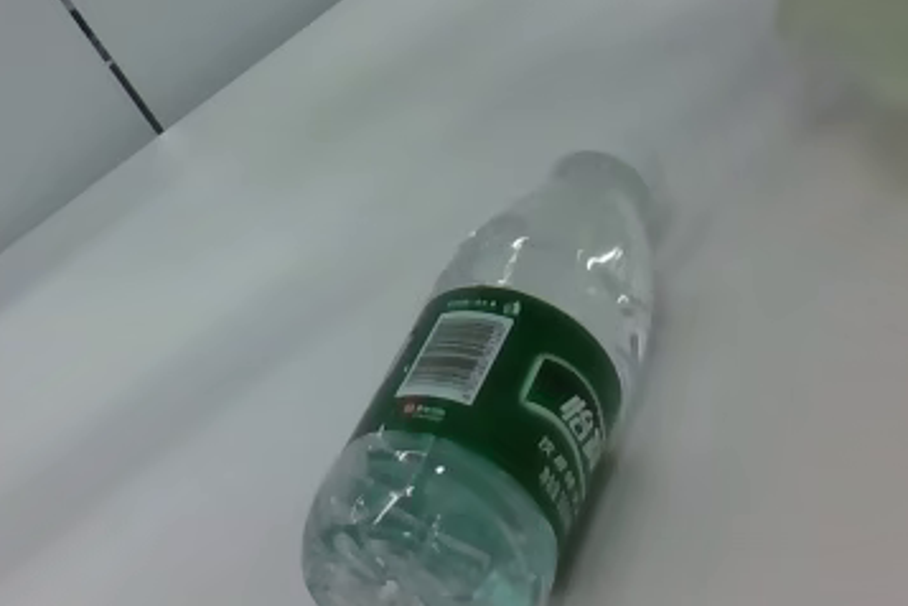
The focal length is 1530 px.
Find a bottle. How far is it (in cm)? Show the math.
Location: (451, 505)
Edges: (392, 366), (606, 455)
Apparent size = √((606 - 392)² + (455 - 366)²) = 232 px
Real size ≈ 5.7 cm
Distance from the camera = focal length · real size / apparent size = 1530 · 5.7 / 232 = 37.6 cm
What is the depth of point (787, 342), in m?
0.41
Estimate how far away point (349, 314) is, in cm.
55.9
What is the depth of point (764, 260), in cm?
44.7
